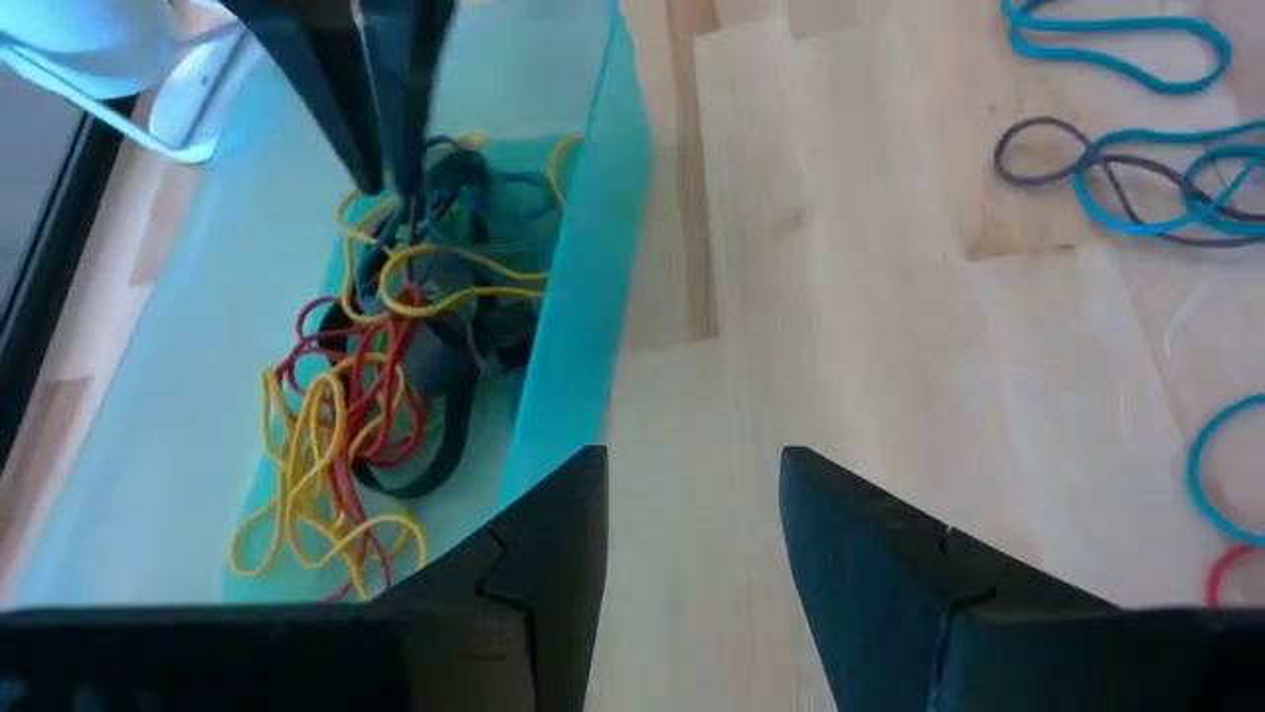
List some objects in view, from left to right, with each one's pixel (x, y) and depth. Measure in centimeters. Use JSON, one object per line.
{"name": "translucent teal plastic bin", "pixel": [155, 497], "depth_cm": 30.5}
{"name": "black rubber band", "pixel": [459, 400], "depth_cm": 25.3}
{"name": "blue rubber band", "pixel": [544, 206], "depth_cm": 28.3}
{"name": "black rubber band", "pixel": [1090, 159], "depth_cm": 21.6}
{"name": "red rubber band", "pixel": [1214, 580], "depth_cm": 16.7}
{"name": "blue rubber band", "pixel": [1222, 418], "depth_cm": 18.0}

